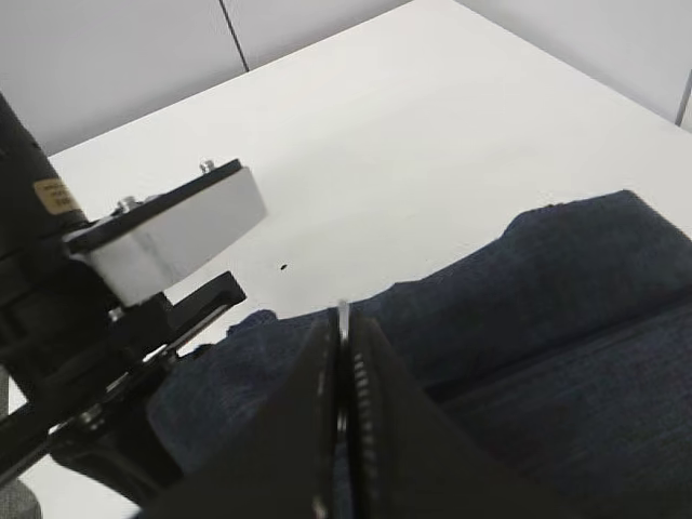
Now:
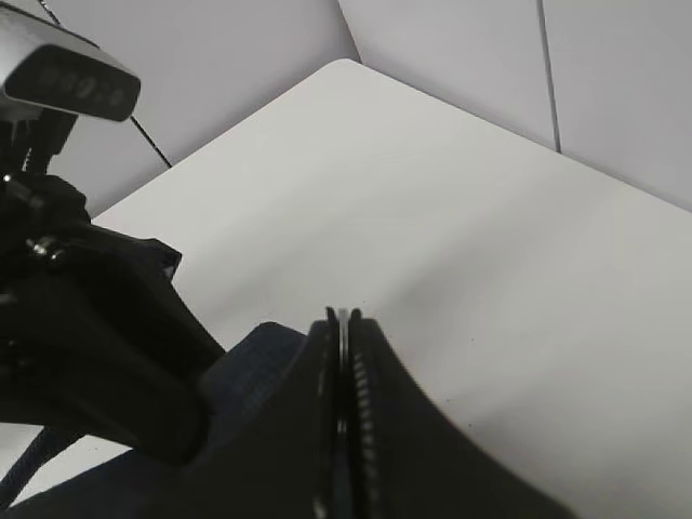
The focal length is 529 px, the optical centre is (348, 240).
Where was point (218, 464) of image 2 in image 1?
on the gripper
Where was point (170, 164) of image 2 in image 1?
[247, 68]
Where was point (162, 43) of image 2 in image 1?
out of view
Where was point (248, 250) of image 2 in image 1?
[347, 170]
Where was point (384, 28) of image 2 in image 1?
out of view
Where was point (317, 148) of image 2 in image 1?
[416, 83]
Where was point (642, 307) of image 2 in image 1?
out of view
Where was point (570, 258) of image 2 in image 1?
out of view
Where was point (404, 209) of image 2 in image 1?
[518, 157]
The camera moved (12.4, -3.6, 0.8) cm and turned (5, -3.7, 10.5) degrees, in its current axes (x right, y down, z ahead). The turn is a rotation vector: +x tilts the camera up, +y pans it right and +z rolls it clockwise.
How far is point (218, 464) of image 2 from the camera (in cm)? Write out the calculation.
In image 1: it moves with the camera, so can't triangulate
Estimated depth ≈ 6.7 cm
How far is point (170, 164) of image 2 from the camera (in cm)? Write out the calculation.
In image 1: (247, 68)
Lens distortion: small
Without the rotation = (247, 68) rotated by (-5, 3.7, -10.5) degrees = (259, 136)
Shift in x = 259 - 170 = 89 px
Pixels from centre = 259 - 348 = -89 px
Depth = (focal length * move right - pixels from centre * move ahead) / shift = (529 * 12.4 - (-89) * 0.8) / 89 = (6559.6 - (-71.2)) / 89 = 6630.8 / 89 = 74.5 cm
